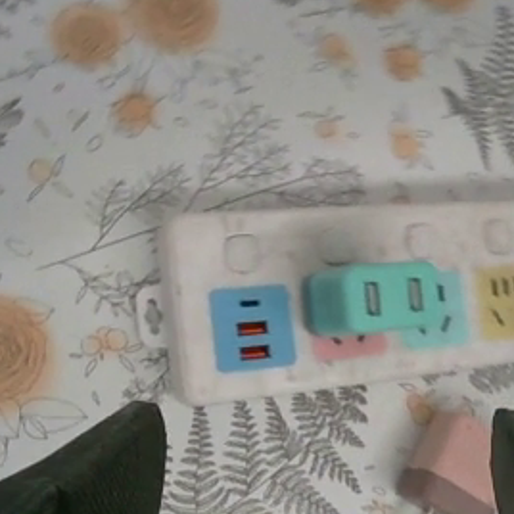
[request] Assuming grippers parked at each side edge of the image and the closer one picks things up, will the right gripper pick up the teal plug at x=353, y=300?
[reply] yes
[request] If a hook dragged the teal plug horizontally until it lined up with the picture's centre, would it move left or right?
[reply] left
